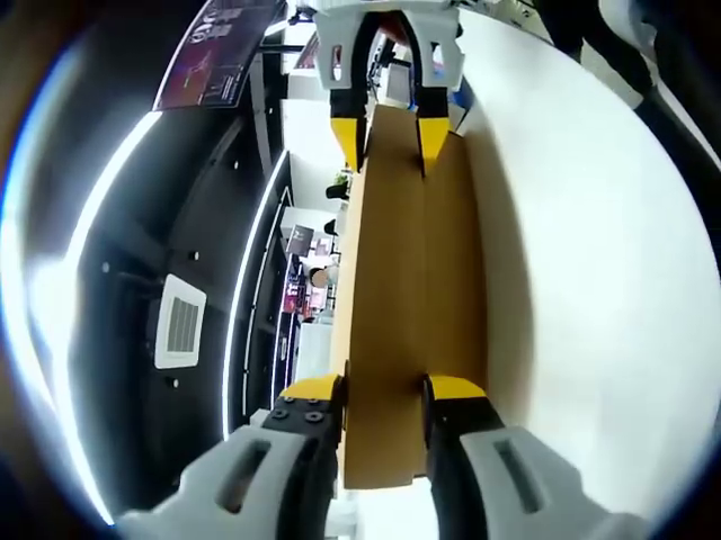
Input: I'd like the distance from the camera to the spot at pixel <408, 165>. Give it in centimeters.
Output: The spot at pixel <408, 165> is at a depth of 16.4 centimeters.
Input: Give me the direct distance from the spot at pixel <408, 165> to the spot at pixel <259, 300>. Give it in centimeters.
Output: The spot at pixel <408, 165> and the spot at pixel <259, 300> are 527.9 centimeters apart.
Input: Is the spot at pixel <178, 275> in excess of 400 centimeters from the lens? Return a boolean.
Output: false
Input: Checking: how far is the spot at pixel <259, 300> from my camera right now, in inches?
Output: In this image, the depth of the spot at pixel <259, 300> is roughly 185.3 inches.
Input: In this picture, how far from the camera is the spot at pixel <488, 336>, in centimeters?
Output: The spot at pixel <488, 336> lies at roughly 14.9 centimeters from the camera.
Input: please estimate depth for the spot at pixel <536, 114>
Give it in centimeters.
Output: The range from the camera to the spot at pixel <536, 114> is 10.6 centimeters.
